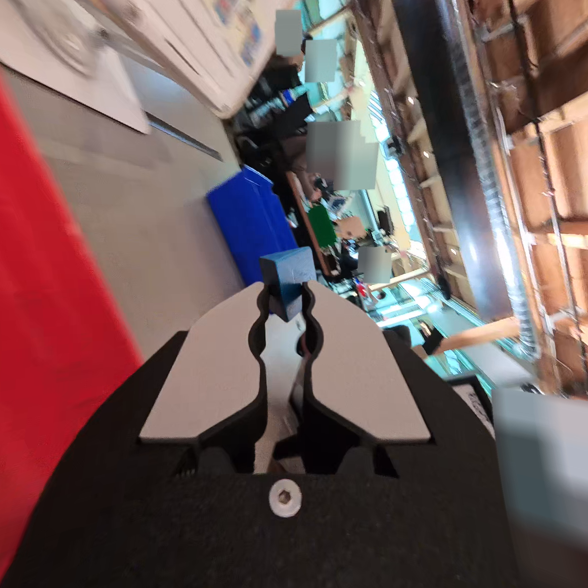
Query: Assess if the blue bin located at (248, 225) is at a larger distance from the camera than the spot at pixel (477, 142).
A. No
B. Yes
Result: A.
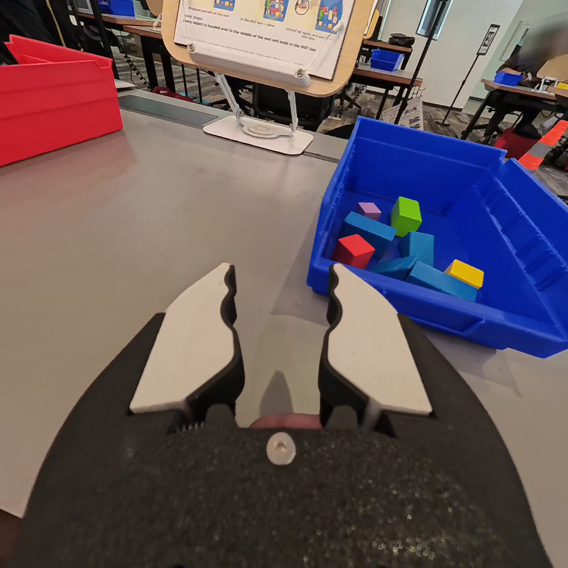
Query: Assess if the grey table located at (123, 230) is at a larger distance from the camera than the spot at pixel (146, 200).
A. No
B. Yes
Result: A.
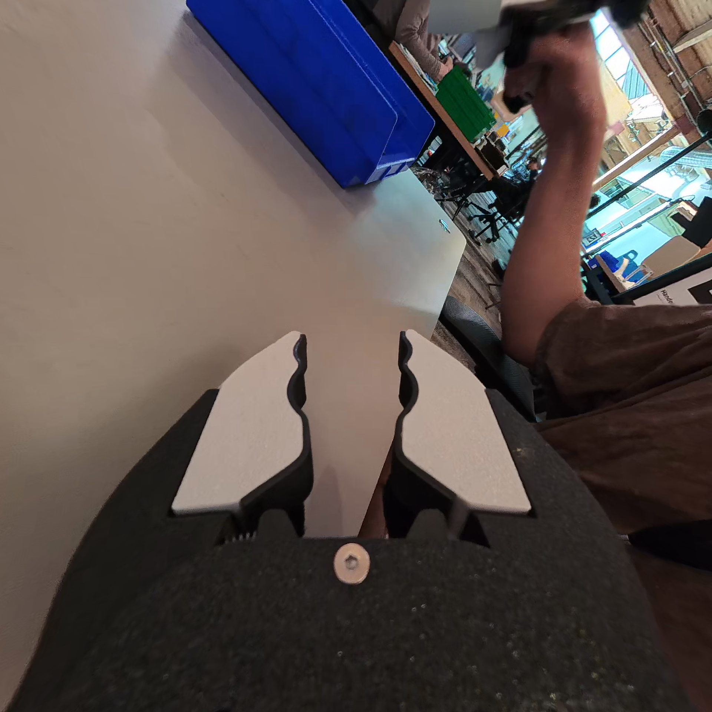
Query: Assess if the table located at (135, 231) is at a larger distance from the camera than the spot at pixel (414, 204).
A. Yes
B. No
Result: B.
